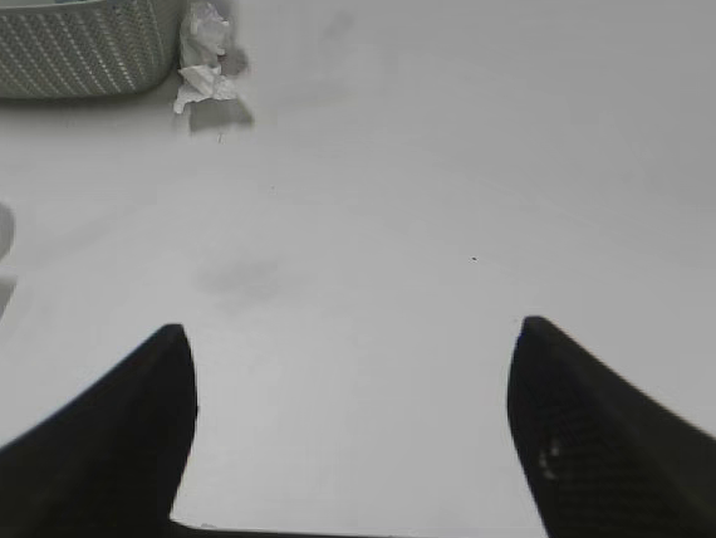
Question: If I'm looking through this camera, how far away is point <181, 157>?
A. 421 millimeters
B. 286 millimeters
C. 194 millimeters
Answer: A.

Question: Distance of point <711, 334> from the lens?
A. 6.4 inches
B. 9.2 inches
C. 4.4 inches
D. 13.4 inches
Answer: D.

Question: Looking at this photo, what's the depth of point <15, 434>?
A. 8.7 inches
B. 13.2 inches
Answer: B.

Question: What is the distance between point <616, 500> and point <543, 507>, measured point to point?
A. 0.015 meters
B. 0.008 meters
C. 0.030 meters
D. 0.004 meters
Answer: C.

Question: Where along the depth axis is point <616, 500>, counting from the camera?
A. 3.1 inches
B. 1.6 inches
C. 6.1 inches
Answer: A.

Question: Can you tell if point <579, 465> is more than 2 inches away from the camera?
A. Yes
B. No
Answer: A.

